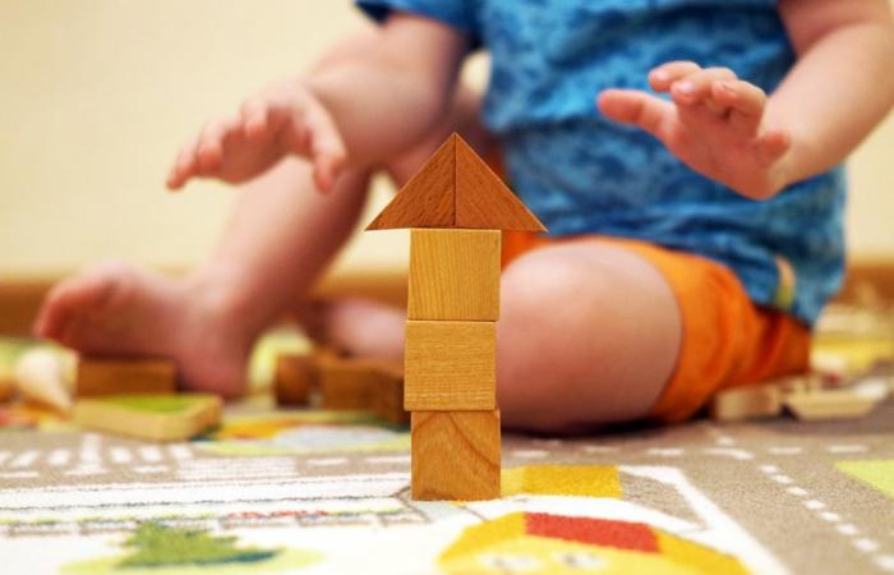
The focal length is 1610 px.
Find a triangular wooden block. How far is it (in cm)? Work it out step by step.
Pixel: (456, 196)
Endpoints: (397, 194), (542, 224)
Size in pixels = √((542 - 397)² + (224 - 194)²) = 148 px
True size ≈ 6.5 cm
Distance = focal length · true size / size in pixels = 1610 · 6.5 / 148 = 70.7 cm
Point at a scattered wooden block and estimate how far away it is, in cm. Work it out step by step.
Pixel: (151, 414)
Endpoints: (74, 414), (220, 414)
Size in pixels = 220 - 74 = 146 px
True size ≈ 8.7 cm
Distance = focal length · true size / size in pixels = 1610 · 8.7 / 146 = 95.9 cm
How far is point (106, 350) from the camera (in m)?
1.110
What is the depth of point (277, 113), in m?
0.920
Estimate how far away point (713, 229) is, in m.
1.047
